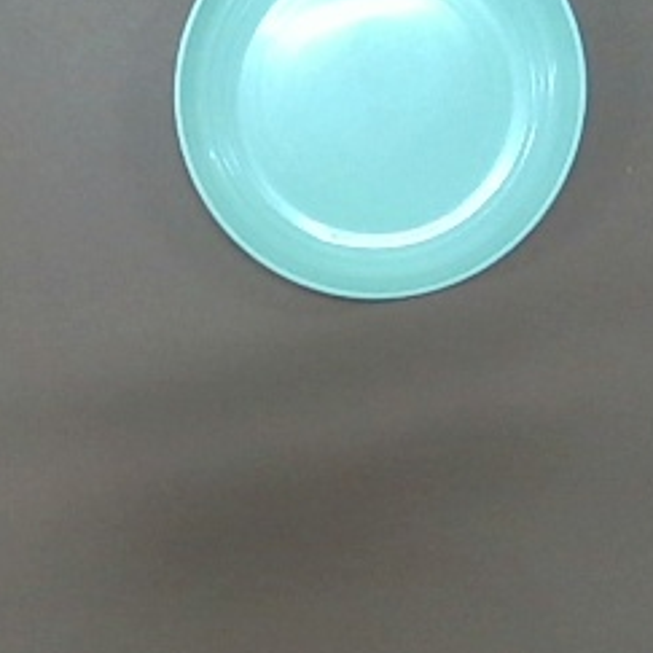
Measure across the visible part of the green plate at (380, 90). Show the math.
Physical size ≈ 19.8 cm
Edges: (176, 91), (587, 91)
Size in the image = 587 − 176 = 411 px
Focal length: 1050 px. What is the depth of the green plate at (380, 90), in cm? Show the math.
Depth = focal length × physical size ÷ size in the image = 1050 × 19.8 ÷ 411 = 50.6 cm
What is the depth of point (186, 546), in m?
0.566
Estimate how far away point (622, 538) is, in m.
0.558
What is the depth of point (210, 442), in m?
0.556
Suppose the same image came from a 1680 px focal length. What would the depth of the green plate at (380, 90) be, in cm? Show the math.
Depth = focal length × physical size ÷ size in the image = 1680 × 19.8 ÷ 411 = 80.9 cm
